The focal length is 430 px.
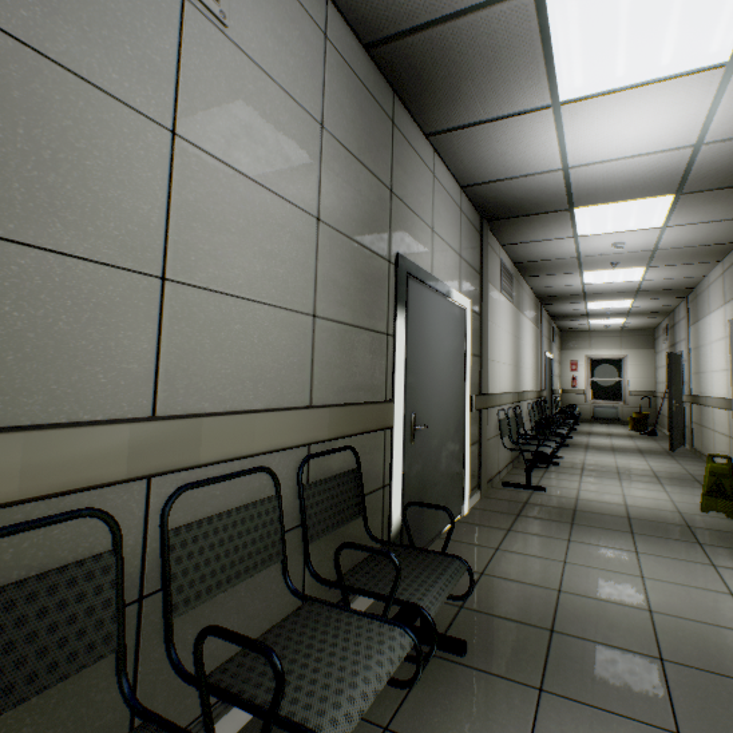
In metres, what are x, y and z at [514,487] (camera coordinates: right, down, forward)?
(1.89, 1.52, 5.44)

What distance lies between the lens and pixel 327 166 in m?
2.17

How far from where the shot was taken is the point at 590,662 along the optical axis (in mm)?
2066

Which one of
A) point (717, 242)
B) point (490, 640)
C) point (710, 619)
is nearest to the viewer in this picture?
point (490, 640)

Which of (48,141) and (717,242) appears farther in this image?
(717,242)

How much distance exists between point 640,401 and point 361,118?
604 inches

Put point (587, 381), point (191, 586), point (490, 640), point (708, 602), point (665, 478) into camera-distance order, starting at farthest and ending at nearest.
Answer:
1. point (587, 381)
2. point (665, 478)
3. point (708, 602)
4. point (490, 640)
5. point (191, 586)

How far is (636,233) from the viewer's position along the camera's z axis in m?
5.25

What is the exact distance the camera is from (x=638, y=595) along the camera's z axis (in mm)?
2701

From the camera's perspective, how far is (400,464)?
2.95 metres

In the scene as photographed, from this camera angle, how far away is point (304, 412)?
196 cm

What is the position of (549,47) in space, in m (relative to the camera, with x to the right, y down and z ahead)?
(1.08, -1.89, 2.38)

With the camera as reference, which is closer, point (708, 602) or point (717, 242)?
point (708, 602)

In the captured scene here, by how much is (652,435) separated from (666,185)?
31.5 ft

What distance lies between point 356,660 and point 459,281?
351 centimetres

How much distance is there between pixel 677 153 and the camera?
3377 mm

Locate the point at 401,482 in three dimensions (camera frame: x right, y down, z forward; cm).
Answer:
(26, 80, 301)

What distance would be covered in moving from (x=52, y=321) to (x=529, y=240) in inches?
225

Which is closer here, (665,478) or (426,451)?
(426,451)

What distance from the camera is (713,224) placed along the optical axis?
4831 mm

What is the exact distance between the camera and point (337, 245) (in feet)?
7.45

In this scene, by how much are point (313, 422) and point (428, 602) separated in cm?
88

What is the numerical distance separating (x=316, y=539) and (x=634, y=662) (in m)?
1.64
